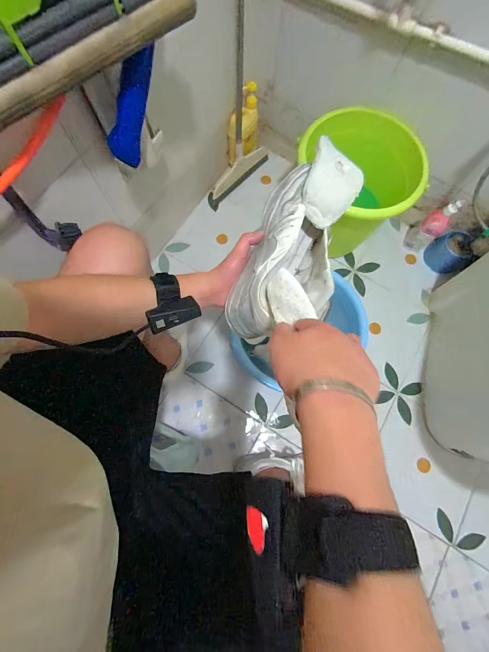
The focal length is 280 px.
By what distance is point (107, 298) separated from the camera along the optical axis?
38.8 cm

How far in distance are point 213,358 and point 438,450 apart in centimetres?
72.8

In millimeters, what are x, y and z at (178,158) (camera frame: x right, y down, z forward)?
(-164, -415, 702)

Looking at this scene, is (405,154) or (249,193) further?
(249,193)

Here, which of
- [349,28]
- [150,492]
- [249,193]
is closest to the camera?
[150,492]

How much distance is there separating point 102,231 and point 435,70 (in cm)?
84.1

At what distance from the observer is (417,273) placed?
0.996 meters

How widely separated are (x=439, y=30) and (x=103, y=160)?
0.760m

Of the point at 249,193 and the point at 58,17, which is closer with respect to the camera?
the point at 58,17

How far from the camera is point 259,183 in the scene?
104.9cm

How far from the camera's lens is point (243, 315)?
1.420ft

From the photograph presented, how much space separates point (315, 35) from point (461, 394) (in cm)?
105.5

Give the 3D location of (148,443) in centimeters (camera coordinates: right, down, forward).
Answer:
(-16.6, 20.4, 49.0)

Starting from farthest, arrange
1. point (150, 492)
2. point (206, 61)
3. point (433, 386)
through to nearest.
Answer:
1. point (433, 386)
2. point (206, 61)
3. point (150, 492)

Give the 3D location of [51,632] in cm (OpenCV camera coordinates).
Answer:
(-12.7, 20.1, 18.6)

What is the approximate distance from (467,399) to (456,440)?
4.68 inches

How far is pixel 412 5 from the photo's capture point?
597 millimetres

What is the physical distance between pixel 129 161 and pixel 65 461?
476 mm

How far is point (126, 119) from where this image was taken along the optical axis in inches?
17.85

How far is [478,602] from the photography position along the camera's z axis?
0.754m

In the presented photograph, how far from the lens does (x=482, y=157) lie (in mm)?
759

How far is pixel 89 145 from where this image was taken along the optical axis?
1.689 feet
